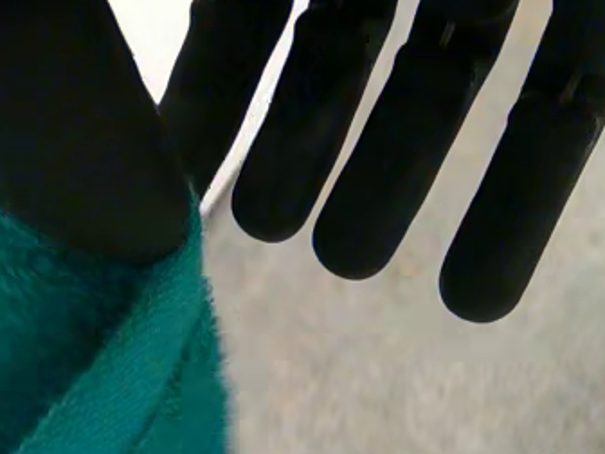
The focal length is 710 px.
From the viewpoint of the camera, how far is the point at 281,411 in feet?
2.771

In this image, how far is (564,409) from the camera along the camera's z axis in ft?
2.257

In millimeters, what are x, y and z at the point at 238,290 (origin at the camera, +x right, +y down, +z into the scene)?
(-87, 87, 952)

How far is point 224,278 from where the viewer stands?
971 millimetres

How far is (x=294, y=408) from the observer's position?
83.8 centimetres

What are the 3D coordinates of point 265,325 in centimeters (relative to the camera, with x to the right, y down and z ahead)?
(-4.8, 12.7, 90.7)

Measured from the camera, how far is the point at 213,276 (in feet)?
3.217

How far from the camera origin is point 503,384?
2.385 ft

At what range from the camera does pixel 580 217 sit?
2.485 feet

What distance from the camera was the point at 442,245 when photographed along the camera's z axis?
824mm

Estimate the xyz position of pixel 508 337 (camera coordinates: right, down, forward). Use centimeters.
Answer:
(21.4, 11.6, 74.4)

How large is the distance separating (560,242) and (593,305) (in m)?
0.077

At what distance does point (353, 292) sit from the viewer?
859 mm
